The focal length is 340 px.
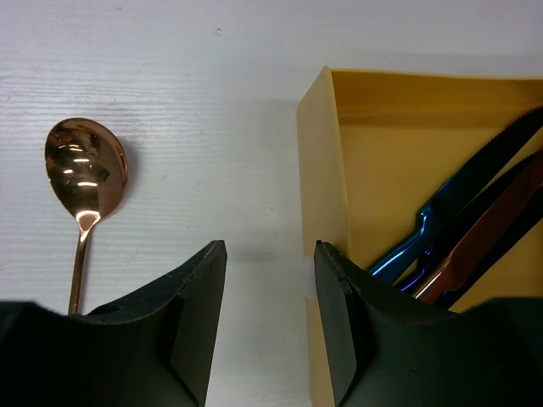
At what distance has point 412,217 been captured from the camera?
0.677 ft

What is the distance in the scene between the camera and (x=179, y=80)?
18.4 cm

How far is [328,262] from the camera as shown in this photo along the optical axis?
11.5 cm

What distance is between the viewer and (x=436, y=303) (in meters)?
0.20

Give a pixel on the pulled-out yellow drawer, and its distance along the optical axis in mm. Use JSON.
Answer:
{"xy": [321, 170], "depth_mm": 165}

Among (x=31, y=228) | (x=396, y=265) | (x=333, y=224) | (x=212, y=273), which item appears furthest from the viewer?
(x=396, y=265)

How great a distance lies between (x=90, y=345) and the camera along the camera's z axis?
47mm

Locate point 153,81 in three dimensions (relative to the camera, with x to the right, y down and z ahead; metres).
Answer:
(-0.063, -0.066, 0.182)

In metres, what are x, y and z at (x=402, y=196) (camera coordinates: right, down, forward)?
(0.083, -0.004, 0.205)

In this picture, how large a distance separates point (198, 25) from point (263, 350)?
0.19 metres

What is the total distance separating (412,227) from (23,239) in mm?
221

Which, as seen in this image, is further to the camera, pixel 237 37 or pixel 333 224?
pixel 237 37

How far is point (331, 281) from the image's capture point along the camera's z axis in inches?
4.21

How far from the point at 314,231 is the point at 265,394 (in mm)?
104

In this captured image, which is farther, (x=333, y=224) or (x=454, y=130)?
(x=454, y=130)

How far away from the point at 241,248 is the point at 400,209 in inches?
3.92

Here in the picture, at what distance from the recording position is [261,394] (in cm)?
19.8

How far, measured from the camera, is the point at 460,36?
208mm
